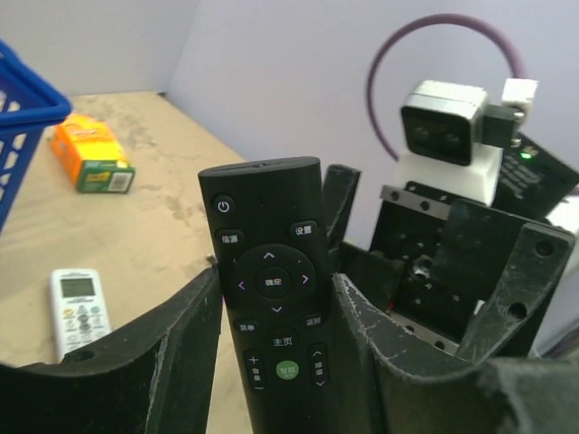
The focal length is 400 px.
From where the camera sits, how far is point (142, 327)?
3.56 inches

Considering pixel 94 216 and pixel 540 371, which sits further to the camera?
pixel 94 216

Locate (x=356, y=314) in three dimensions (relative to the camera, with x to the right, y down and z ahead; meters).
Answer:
(0.017, 0.025, 0.101)

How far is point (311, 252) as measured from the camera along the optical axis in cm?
13.6

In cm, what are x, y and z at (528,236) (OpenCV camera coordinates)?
(11.5, 1.0, 18.6)

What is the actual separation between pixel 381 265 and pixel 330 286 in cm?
11.4

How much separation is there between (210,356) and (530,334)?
15.7 cm

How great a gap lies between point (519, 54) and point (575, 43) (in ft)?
0.265

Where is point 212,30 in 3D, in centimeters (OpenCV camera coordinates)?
(-17.3, -41.7, 88.3)

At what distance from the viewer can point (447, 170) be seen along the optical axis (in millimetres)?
229

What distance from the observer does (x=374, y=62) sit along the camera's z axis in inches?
29.90

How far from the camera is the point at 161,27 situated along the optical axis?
821mm

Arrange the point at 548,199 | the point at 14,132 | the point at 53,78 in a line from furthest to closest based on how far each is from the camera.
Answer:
1. the point at 53,78
2. the point at 14,132
3. the point at 548,199

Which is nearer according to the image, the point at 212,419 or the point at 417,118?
the point at 417,118

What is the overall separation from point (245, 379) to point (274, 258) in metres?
0.055

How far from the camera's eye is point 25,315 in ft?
1.285

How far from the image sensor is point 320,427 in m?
0.162

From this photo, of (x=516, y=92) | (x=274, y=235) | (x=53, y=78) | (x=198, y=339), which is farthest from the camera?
(x=53, y=78)

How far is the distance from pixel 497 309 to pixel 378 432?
0.142 meters

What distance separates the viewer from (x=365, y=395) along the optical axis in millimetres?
78

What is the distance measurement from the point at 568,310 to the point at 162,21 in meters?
1.006

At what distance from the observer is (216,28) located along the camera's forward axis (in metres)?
0.878

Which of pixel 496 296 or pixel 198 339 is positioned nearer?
pixel 198 339
